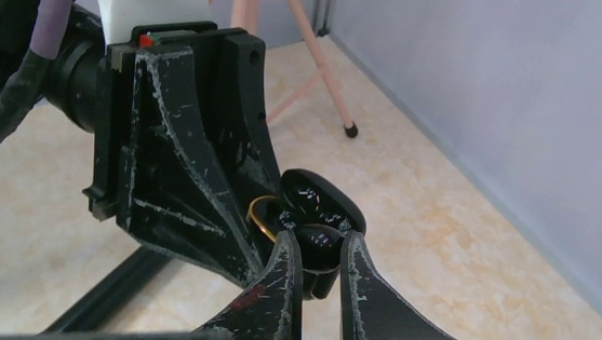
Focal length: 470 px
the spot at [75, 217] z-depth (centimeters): 57.1
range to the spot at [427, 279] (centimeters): 56.5
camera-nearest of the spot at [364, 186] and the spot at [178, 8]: spot at [178, 8]
